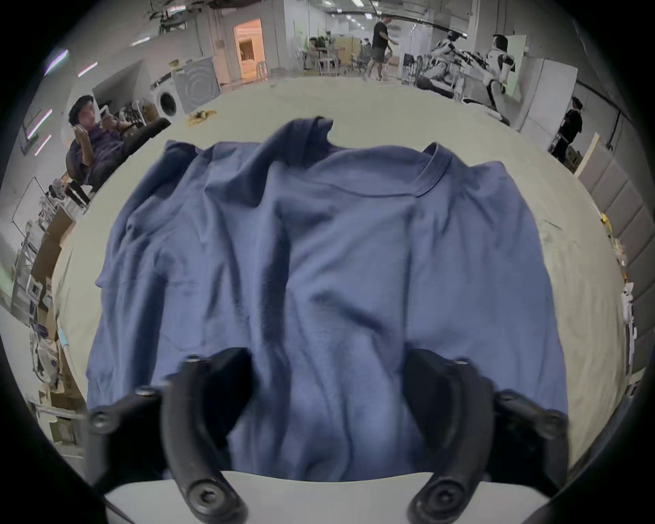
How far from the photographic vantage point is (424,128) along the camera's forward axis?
27.6 centimetres

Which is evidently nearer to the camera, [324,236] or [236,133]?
[324,236]

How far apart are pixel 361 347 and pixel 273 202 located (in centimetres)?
11.9

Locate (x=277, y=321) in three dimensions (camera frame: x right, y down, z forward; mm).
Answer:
(-31, 36, 113)

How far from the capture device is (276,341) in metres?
0.11

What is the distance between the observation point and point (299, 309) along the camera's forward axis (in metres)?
0.12

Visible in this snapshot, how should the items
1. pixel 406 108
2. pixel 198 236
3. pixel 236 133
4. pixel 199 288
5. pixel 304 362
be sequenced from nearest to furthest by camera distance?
pixel 304 362 < pixel 199 288 < pixel 198 236 < pixel 236 133 < pixel 406 108

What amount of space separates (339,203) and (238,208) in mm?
90

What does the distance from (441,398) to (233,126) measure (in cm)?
47.0

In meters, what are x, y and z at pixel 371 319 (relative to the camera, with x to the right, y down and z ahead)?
(0.026, 0.034, 0.111)

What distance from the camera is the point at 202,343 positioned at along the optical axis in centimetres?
10.9

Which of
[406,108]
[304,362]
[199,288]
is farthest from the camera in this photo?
[406,108]

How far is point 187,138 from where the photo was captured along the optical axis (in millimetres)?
309

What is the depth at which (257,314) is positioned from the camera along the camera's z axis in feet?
0.36

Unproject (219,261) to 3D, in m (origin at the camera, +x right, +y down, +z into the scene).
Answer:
(-0.083, -0.001, 0.133)

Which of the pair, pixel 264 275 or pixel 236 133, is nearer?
pixel 264 275

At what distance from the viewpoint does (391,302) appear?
0.371 feet

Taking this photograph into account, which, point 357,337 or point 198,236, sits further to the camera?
point 198,236

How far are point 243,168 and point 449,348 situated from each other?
216mm

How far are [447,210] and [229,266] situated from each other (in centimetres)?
18.3

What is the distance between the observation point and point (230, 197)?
0.510 ft

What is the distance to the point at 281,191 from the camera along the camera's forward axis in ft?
0.48

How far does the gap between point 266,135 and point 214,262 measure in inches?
9.16
